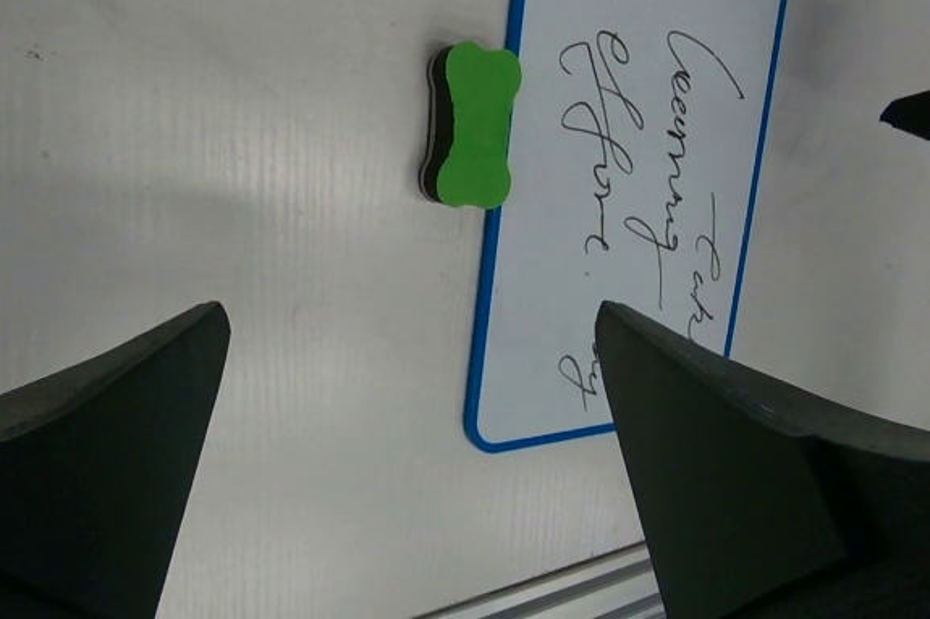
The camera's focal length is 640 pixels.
- the whiteboard at pixel (647, 8) ahead of fingertips along the approach axis: 22.7 centimeters
- L/R of the whiteboard at pixel (647, 8) w.r.t. gripper: right
- the green eraser at pixel (474, 81) sideways distance from gripper: right by 2.6 centimeters
- remaining stroke from the gripper tips to the green eraser at pixel (474, 81): 14.5 centimeters
